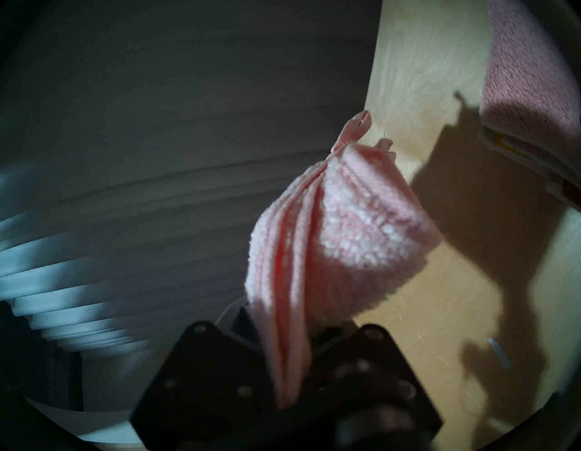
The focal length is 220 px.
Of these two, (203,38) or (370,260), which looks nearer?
(370,260)

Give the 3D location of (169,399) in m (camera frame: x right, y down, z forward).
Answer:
(-0.030, 0.044, 0.047)

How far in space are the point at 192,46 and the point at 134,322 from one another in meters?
1.80

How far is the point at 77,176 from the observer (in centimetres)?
72.1

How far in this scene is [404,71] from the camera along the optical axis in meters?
0.24

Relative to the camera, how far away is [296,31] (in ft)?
2.15

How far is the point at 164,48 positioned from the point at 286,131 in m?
0.52

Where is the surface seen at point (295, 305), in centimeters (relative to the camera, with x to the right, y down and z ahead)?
(0.3, 2.9, 7.8)

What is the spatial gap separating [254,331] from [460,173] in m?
0.26

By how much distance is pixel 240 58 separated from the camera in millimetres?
666

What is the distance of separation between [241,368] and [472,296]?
11.33 inches

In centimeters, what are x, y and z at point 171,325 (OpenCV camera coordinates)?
(-93.8, 82.7, 168.5)

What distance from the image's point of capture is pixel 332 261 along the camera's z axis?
85mm

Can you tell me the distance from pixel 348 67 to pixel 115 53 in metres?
0.81

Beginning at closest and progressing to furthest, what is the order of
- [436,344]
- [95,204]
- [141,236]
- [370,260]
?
1. [370,260]
2. [436,344]
3. [95,204]
4. [141,236]

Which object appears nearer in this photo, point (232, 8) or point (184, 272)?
point (232, 8)

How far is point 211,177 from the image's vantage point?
934 mm

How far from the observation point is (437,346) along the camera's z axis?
291 millimetres

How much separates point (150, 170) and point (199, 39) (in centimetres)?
50.5

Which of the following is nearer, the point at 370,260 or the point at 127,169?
the point at 370,260

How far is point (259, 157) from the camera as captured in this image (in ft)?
3.10

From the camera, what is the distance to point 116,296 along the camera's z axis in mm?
1244

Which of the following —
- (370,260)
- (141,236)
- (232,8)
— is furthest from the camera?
(141,236)
